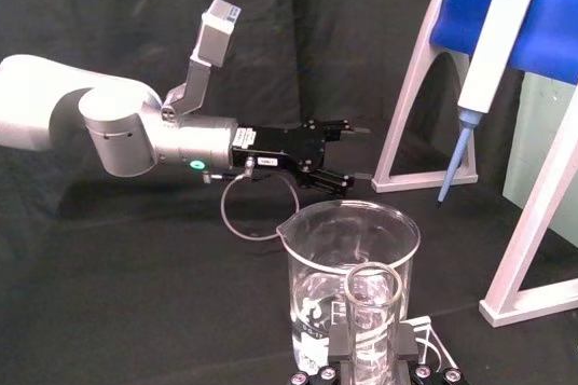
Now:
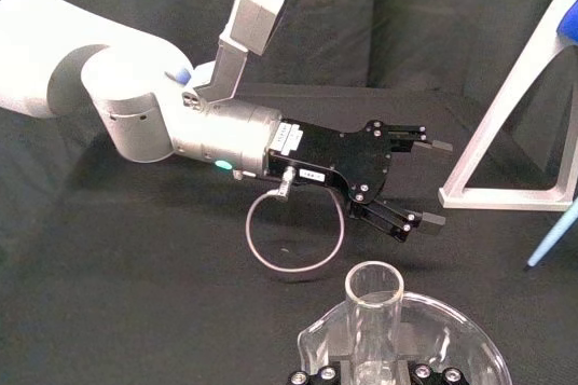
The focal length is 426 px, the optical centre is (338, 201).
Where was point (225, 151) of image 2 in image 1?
[198, 151]
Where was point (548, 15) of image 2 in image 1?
[421, 33]
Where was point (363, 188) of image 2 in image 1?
[308, 162]
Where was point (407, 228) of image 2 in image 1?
[344, 184]
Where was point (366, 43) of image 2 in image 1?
[295, 86]
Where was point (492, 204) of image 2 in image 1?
[414, 184]
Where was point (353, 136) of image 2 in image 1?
[294, 131]
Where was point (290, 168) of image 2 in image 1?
[250, 158]
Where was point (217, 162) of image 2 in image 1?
[191, 163]
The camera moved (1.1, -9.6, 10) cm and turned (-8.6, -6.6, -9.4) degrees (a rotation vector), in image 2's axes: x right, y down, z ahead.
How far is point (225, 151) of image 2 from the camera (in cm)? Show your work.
Match in image 1: (198, 151)
Lens distortion: small
Corrected for the turn = (198, 151) rotated by (8.6, 6.6, 9.4) degrees = (262, 69)
Shift in y = 69 - 151 = -82 px
Pixels from centre = 69 - 201 = -132 px
Depth = (focal length × move down - pixels from centre × move ahead) / shift = (426 × (-9.6) - (-132) × 10) / (-82) = (-4089.6 - (-1320)) / (-82) = -2769.6 / (-82) = 33.8 cm
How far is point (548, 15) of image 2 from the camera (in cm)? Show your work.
Match in image 1: (421, 33)
Lens distortion: small
Corrected for the turn = (421, 33) rotated by (8.6, 6.6, 9.4) degrees = (517, -31)
Shift in y = -31 - 15 = -46 px
Pixels from centre = -31 - 201 = -232 px
Depth = (focal length × move down - pixels from centre × move ahead) / shift = (426 × (-9.6) - (-232) × 10) / (-46) = (-4089.6 - (-2320)) / (-46) = -1769.6 / (-46) = 38.5 cm
